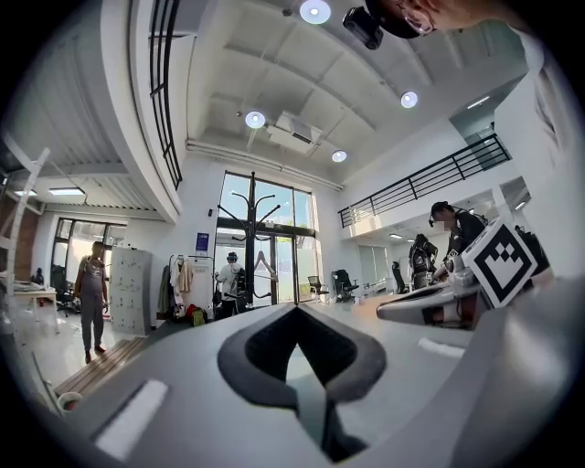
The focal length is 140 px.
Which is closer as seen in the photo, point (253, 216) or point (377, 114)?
point (253, 216)

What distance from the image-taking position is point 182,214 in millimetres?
2862

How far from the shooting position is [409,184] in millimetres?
3223

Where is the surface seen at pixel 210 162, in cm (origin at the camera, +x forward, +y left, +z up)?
(356.7, 255.5, 215.9)

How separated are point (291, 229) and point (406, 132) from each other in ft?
16.756

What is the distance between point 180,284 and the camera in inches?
86.53

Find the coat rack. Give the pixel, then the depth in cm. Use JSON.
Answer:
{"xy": [250, 244], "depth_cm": 74.0}

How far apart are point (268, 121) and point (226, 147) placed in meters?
1.447

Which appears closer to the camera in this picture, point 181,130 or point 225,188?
point 181,130

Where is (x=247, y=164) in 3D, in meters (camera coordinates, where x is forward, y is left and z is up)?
(4.145, 1.552, 2.238)

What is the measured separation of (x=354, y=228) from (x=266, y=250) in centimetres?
323.1

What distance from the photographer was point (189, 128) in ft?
8.850

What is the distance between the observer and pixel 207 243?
9.932 ft

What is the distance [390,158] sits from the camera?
3741 millimetres

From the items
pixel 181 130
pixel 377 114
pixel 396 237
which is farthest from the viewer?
pixel 396 237

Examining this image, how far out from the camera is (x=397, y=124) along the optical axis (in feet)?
10.864

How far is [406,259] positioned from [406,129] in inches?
208.89

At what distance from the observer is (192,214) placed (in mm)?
3001
